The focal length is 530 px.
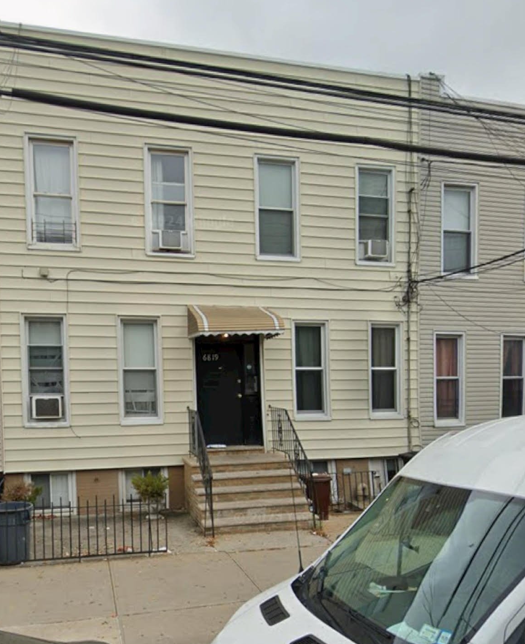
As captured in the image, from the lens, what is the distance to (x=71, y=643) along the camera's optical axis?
2.63 m

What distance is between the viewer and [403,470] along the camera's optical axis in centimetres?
291

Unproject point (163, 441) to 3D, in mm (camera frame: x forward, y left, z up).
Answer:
(9173, 1721, -2086)

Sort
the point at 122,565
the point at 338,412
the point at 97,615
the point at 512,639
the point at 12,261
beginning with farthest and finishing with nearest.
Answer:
1. the point at 338,412
2. the point at 12,261
3. the point at 122,565
4. the point at 97,615
5. the point at 512,639

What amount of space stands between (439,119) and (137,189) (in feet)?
20.7

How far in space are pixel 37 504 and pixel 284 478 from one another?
410 cm

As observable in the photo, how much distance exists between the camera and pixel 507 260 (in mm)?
11442

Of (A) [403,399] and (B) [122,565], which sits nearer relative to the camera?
(B) [122,565]

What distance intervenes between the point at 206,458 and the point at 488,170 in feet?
27.7

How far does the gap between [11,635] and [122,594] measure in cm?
310

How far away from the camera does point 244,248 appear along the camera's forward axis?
32.0 ft

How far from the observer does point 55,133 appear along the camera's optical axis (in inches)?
347

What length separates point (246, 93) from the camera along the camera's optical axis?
9.72m

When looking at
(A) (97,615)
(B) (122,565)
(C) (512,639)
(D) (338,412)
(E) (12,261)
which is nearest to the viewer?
(C) (512,639)

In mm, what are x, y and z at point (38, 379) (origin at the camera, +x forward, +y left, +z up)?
(8820, 3765, -972)

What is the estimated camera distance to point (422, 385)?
10.9 meters

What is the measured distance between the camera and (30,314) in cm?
868

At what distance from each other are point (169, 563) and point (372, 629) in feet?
15.6

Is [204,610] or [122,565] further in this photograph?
[122,565]

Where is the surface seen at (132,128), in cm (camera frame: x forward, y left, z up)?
(918, 226, 337)

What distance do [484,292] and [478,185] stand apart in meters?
2.26

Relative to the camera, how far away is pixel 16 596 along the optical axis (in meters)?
5.27
